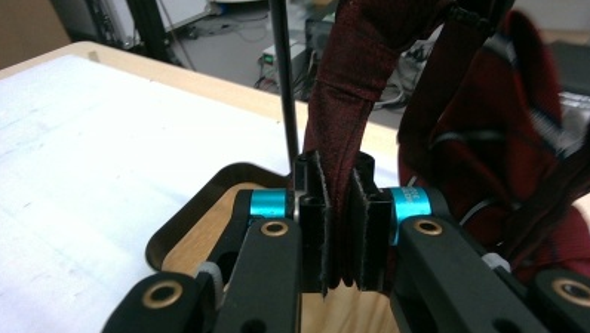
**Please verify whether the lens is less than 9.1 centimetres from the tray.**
No

